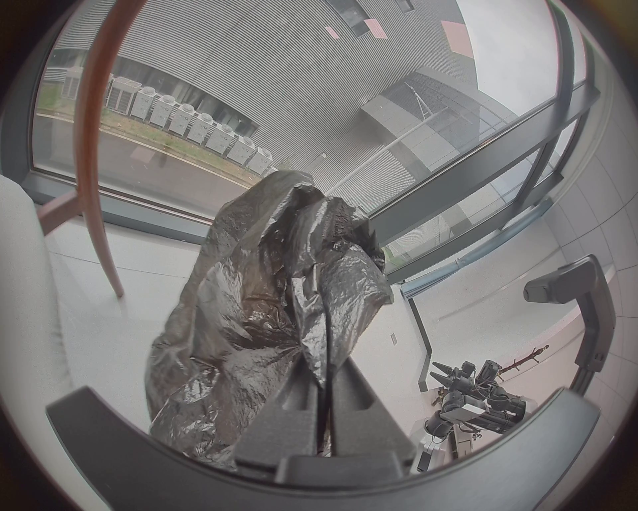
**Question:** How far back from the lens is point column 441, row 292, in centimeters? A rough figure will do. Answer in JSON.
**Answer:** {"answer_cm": 244}

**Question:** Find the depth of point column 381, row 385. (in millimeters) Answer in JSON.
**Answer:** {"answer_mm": 1022}

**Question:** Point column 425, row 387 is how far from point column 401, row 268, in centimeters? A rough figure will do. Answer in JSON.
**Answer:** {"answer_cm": 149}

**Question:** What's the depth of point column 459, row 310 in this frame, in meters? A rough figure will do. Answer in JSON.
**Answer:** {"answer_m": 2.22}

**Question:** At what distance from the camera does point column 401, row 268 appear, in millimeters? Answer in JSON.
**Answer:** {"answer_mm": 2107}

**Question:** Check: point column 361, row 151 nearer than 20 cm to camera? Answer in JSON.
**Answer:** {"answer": false}

